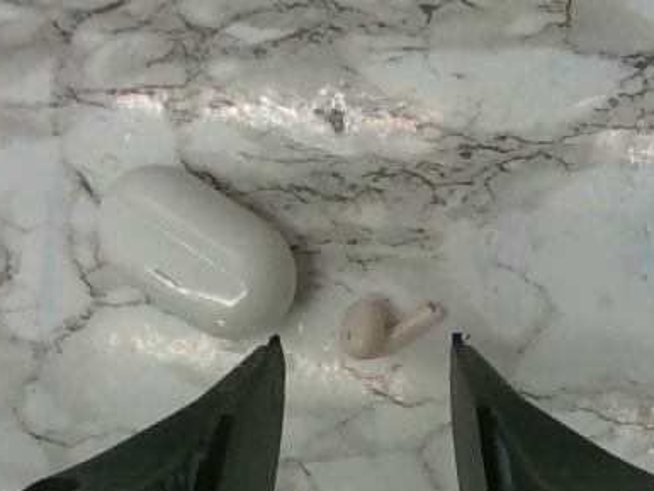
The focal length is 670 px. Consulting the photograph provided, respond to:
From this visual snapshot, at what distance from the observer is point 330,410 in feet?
0.723

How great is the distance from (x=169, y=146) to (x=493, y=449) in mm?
170

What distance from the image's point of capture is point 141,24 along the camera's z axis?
22.7 centimetres

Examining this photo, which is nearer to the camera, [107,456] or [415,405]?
[107,456]

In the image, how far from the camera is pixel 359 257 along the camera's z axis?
21.3 cm

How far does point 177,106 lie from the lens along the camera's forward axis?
22.6 centimetres

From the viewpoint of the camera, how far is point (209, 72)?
8.73 inches

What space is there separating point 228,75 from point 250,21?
0.018 m

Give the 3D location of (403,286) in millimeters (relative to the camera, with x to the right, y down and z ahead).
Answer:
(24, 13, 210)

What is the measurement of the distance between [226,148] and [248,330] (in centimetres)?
6.0

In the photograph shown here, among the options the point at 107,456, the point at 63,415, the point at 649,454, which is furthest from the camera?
the point at 63,415

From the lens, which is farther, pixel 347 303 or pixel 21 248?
pixel 21 248

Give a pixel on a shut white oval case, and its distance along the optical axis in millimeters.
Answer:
(199, 250), 203 millimeters

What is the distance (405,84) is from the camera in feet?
0.670

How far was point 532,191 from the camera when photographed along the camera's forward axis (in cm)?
19.6

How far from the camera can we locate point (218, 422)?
10.1cm

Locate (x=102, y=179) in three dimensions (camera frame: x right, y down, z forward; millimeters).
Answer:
(-76, -22, 236)

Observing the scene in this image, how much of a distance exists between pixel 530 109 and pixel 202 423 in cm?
14.0
